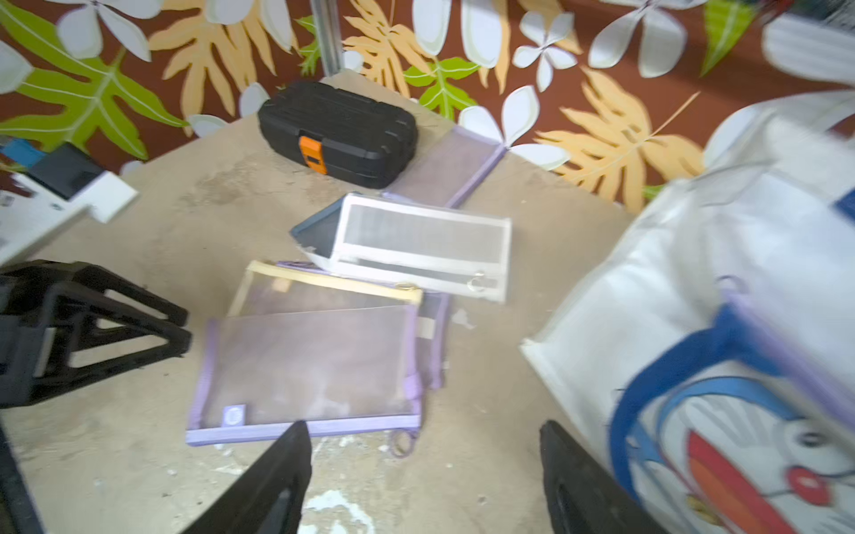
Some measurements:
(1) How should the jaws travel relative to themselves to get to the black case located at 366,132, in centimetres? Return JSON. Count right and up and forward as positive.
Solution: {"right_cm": -9.3, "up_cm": 5.4, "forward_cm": 42.7}
